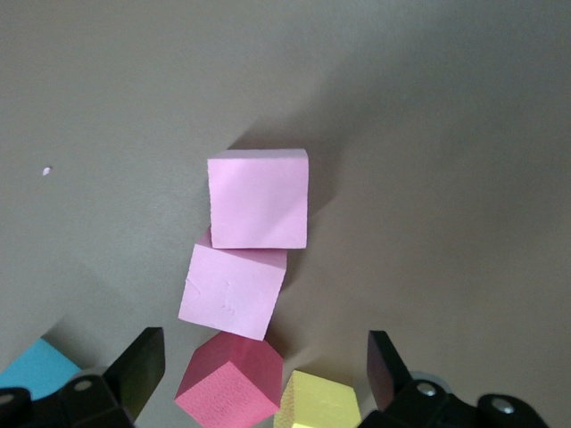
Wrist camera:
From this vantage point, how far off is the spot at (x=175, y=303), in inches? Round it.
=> 12 inches
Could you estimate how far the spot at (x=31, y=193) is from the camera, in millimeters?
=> 280 millimeters
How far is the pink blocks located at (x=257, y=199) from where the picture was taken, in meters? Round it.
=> 0.22 meters
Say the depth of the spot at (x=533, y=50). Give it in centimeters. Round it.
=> 25 centimeters
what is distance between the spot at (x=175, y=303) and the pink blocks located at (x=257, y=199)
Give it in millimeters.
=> 151 millimeters
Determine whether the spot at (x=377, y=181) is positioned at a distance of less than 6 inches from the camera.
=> no
